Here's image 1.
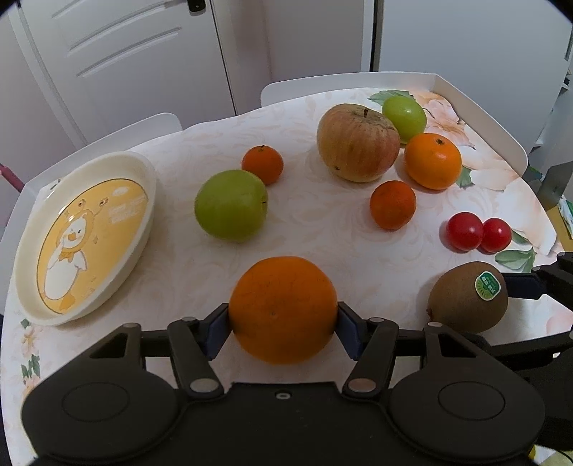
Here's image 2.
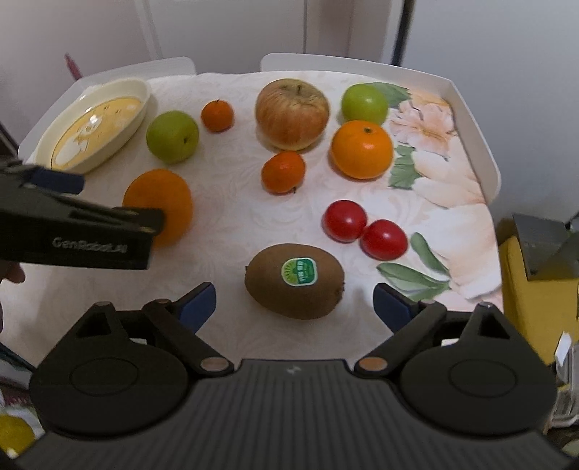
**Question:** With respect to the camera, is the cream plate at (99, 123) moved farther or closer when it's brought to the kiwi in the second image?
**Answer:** closer

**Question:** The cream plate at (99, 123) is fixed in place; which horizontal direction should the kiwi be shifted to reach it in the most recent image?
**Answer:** left

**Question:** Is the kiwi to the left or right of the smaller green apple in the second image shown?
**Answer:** right

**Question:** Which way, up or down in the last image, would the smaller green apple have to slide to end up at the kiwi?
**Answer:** down

